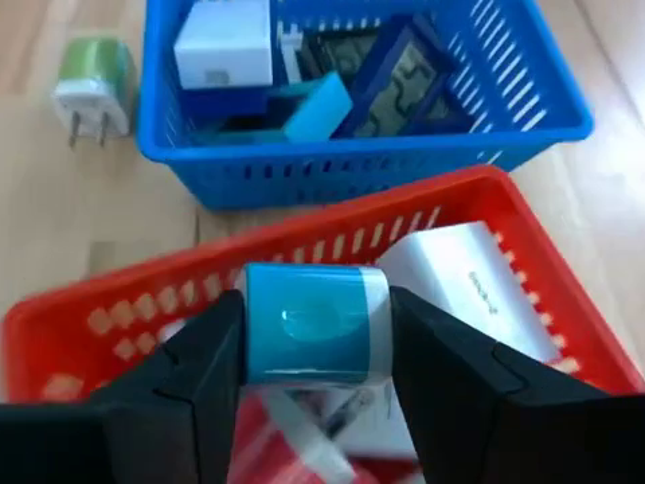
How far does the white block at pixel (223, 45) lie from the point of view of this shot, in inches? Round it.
6 in.
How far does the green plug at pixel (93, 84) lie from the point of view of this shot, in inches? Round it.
7 in.
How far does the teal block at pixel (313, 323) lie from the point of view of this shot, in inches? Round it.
4 in.
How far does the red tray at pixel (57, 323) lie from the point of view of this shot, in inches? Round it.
5 in.
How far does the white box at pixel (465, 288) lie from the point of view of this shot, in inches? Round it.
5 in.
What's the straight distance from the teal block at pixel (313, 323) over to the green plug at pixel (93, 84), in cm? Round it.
15 cm.
